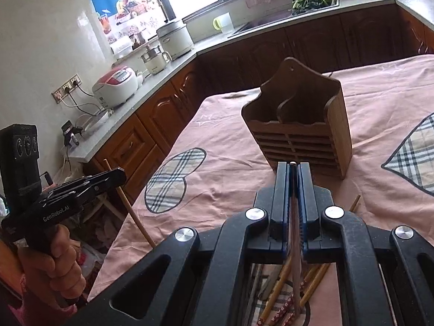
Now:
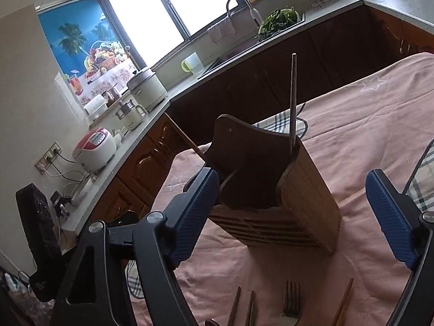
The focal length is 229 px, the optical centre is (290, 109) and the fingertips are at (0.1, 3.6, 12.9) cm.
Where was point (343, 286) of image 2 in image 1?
[352, 199]
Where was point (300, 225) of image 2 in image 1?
[331, 141]
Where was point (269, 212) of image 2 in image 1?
[312, 127]
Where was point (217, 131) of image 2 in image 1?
[281, 68]
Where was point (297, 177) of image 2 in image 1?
[336, 106]
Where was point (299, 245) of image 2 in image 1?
[321, 165]
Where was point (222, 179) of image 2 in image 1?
[279, 103]
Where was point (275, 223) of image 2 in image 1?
[312, 138]
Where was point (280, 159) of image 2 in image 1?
[323, 95]
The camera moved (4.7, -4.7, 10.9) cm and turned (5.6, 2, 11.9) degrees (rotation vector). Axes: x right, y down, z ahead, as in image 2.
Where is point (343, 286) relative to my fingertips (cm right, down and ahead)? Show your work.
Same point in image 1: (352, 199)
Lens distortion: too large to triangulate
Depth by eye: about 19.0 cm
Right of the camera: about 5.8 cm
Down from the camera: about 19.4 cm
From the fingertips = (right, down, depth) - fingertips = (5.8, 19.4, 19.0) - (0.1, 3.6, 12.9) = (5.7, 15.8, 6.1) cm
If I closed now, would that point be between the fingertips? no
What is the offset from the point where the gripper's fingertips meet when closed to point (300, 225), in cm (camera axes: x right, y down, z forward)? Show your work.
Same point in image 1: (331, 141)
Lens distortion: too large to triangulate
Depth by eye: about 19.5 cm
Right of the camera: about 1.0 cm
Down from the camera: about 10.9 cm
From the fingertips = (right, down, depth) - fingertips = (1.0, 10.9, 19.5) - (0.1, 3.6, 12.9) = (0.9, 7.3, 6.6) cm
If I closed now, would that point be between the fingertips? no
